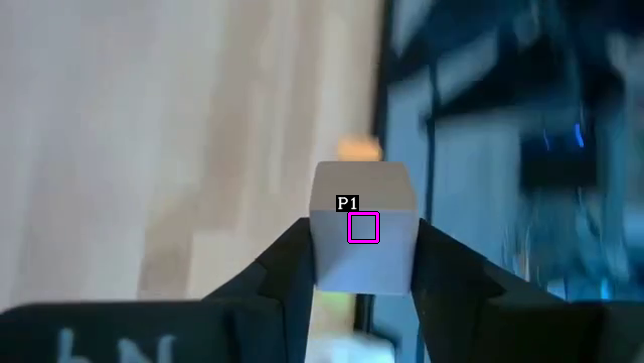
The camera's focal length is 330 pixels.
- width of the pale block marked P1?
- 3.0 centimetres.
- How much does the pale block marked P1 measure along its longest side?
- 4.4 centimetres.
